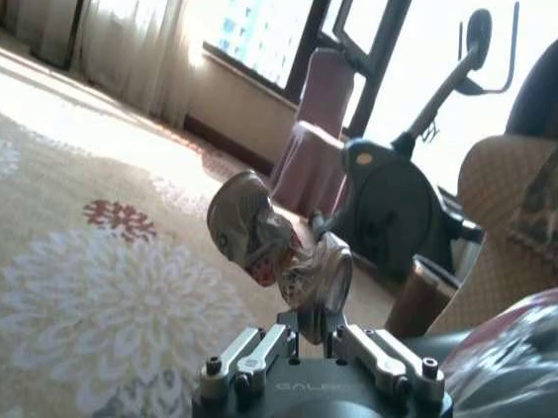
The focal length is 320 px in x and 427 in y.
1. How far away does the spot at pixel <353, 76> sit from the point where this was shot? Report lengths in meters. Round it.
approx. 2.5 meters
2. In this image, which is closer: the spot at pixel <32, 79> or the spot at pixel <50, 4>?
the spot at pixel <32, 79>
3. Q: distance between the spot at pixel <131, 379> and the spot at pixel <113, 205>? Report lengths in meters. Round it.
approx. 0.6 meters
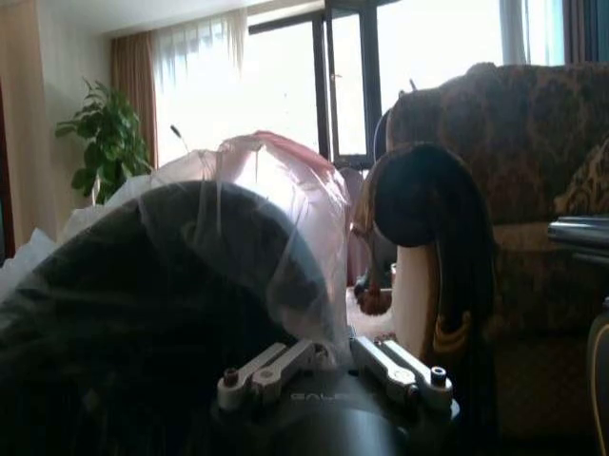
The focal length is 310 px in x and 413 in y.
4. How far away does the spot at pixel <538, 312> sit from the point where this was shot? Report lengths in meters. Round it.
approx. 0.7 meters
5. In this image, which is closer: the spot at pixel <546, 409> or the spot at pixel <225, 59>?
the spot at pixel <546, 409>
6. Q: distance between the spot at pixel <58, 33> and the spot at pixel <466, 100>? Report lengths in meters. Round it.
approx. 3.7 meters
